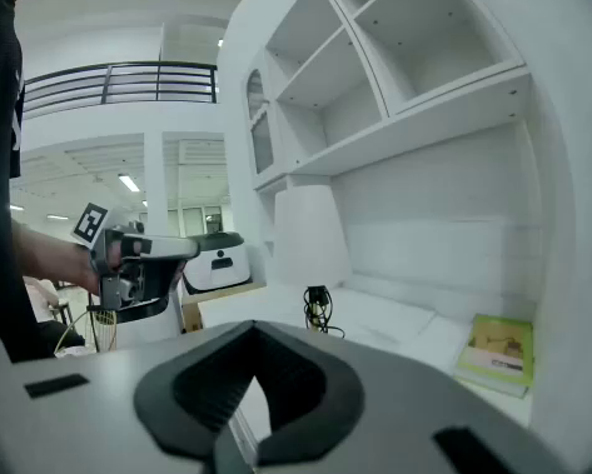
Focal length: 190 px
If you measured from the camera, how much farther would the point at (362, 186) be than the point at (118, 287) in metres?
Looks like 0.565m.
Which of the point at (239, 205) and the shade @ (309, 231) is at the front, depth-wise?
The shade @ (309, 231).
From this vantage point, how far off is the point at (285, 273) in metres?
It's roughly 0.341m from the lens.
